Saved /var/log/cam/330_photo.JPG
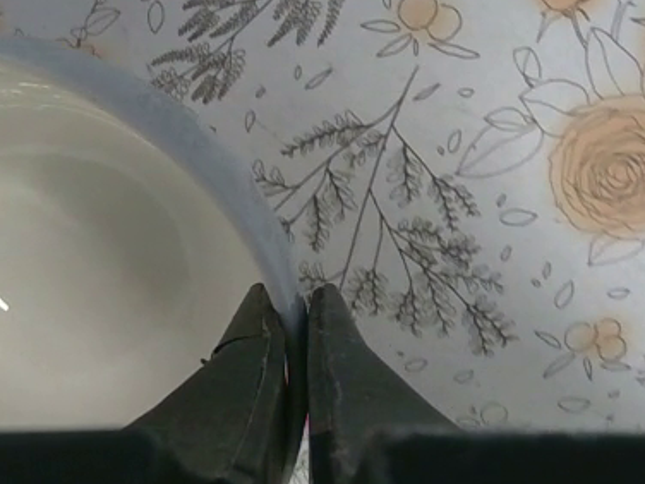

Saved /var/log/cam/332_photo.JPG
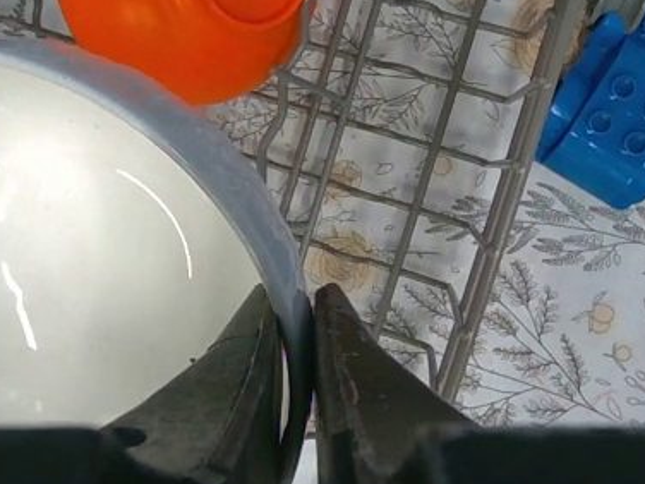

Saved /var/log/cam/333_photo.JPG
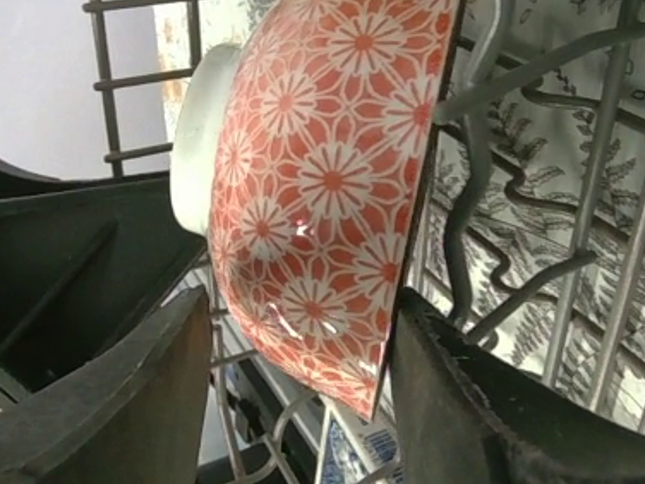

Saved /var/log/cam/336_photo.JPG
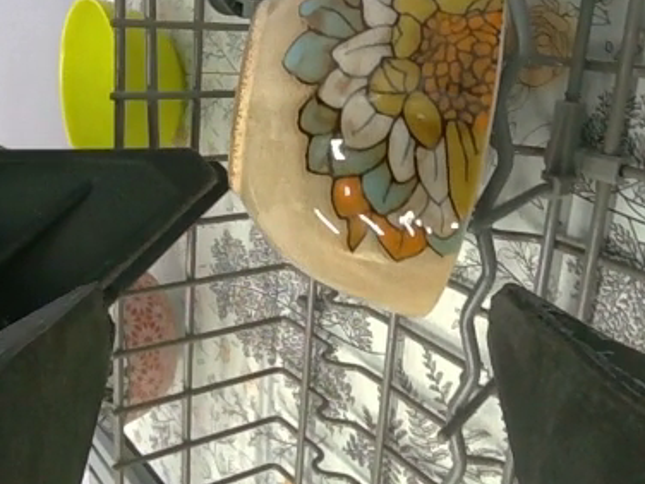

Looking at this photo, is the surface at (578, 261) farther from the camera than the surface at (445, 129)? Yes.
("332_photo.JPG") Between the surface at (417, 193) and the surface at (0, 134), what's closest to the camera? The surface at (0, 134) is nearer.
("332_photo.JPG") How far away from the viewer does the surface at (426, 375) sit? Around 13.9 in.
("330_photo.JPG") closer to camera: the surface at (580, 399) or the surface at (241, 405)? The surface at (241, 405) is nearer.
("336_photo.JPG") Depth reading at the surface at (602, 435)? Somewhere near 3.7 in.
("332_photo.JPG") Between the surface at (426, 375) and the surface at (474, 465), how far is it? Straight line: 12.8 in.
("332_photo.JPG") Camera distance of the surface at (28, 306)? Close to 7.2 in.
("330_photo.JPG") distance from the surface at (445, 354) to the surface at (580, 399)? Estimated: 1.7 in.
